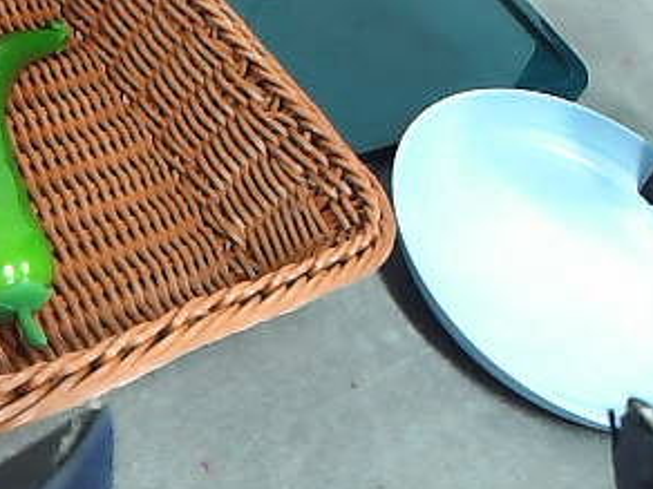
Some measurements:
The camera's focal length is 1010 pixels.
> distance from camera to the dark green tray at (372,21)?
roughly 22.4 inches
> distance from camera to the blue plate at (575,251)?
roughly 19.9 inches
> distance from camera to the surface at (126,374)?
roughly 12.0 inches
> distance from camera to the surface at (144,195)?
roughly 16.3 inches
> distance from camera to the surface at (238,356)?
roughly 15.6 inches
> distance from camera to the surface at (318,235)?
roughly 15.4 inches
